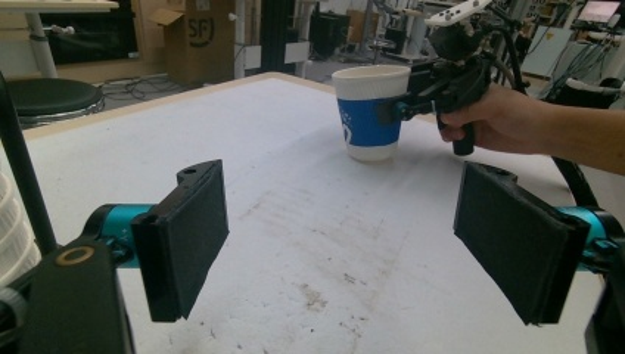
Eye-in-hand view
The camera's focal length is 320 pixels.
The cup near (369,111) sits 12.9 inches from the camera.
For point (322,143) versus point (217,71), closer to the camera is point (322,143).
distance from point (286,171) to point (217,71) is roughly 95.9 inches
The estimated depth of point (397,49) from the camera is 179.1 inches.
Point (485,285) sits 8.8 inches from the camera.
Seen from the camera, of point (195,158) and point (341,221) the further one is point (195,158).
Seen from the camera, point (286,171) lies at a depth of 12.8 inches.
